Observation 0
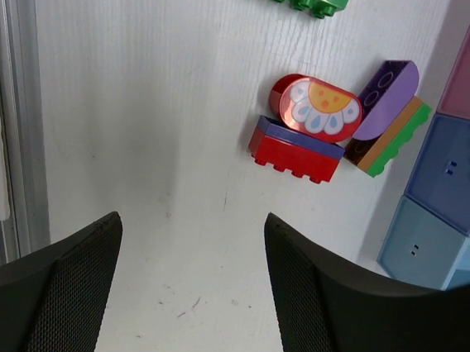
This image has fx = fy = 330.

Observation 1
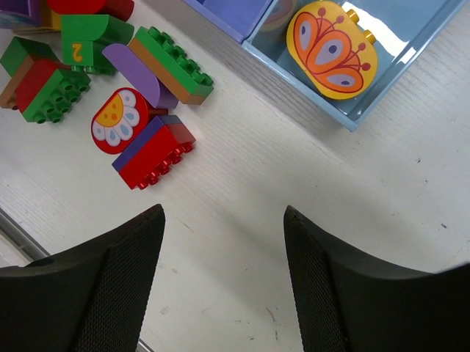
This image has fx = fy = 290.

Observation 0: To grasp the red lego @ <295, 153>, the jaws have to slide right.
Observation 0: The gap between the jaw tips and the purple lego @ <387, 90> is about 178 millimetres.
